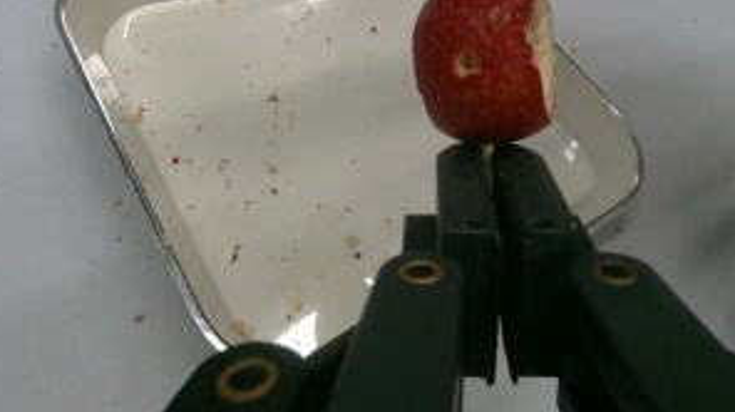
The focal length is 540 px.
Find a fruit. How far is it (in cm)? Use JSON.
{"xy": [482, 38], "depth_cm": 8.7}
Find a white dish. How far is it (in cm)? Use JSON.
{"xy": [237, 35], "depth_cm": 18.4}
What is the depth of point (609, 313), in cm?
6.2
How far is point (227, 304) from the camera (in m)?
0.133
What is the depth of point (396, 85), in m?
0.191
